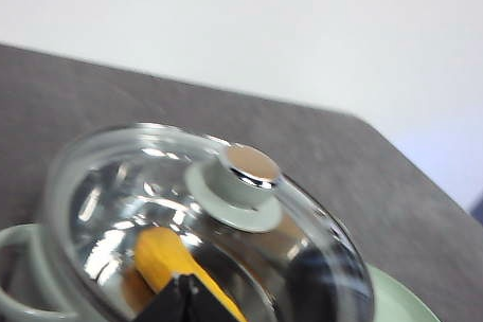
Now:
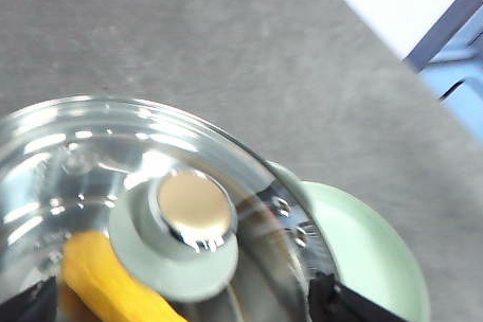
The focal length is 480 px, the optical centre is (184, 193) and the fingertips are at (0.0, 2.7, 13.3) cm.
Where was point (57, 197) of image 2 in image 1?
[139, 214]
